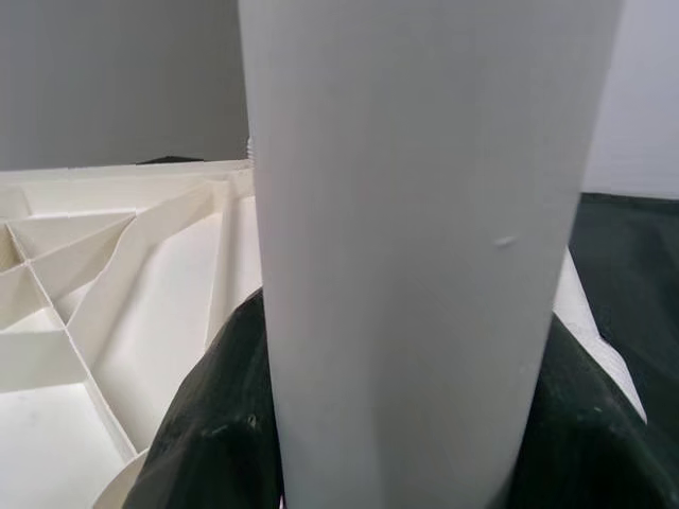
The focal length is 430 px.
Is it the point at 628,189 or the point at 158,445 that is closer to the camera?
the point at 158,445

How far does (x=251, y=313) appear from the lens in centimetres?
7.1

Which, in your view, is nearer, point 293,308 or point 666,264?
point 293,308

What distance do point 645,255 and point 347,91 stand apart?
1.138 ft

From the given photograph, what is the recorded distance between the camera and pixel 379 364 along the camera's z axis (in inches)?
2.10

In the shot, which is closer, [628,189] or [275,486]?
[275,486]

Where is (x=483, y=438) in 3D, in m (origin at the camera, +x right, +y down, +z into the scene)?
(0.019, 0.025, 0.056)

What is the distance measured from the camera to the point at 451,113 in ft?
0.158

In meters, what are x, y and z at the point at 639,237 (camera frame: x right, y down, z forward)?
(0.234, -0.010, 0.333)

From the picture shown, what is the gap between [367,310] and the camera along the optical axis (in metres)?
0.052

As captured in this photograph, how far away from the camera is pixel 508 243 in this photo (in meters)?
0.054

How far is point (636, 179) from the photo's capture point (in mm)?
384

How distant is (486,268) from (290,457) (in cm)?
3.9

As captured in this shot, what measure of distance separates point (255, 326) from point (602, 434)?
0.050m

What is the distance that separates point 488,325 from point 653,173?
0.421 metres

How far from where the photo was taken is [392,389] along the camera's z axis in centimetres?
5.4

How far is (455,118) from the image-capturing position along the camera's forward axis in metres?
0.048

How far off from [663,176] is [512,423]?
0.420 meters

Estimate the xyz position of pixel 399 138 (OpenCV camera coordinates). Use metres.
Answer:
(0.007, -0.013, 0.049)

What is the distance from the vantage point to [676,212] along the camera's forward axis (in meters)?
0.360
